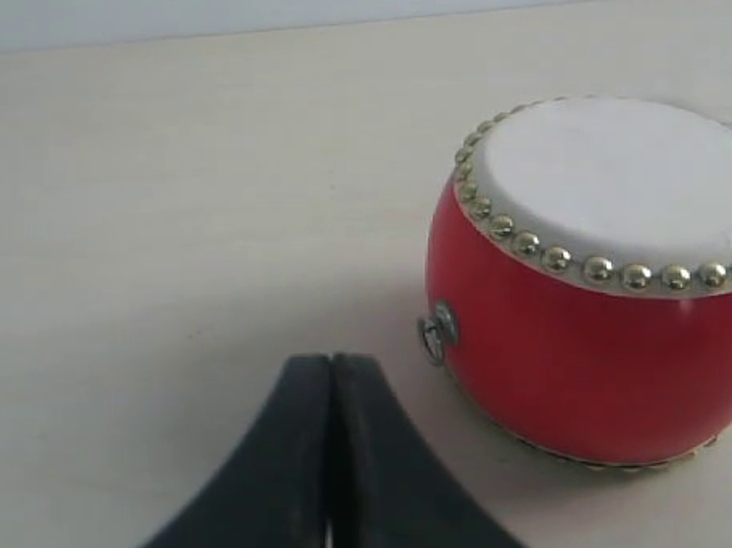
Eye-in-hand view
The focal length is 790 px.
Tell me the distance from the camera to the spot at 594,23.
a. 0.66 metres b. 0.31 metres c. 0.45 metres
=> a.
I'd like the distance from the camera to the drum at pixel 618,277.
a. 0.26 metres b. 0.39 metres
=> a.
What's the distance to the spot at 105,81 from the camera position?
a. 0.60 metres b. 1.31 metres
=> a.
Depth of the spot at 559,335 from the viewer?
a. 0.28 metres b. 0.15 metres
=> a.
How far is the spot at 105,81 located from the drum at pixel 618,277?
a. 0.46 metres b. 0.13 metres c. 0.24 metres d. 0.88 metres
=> a.
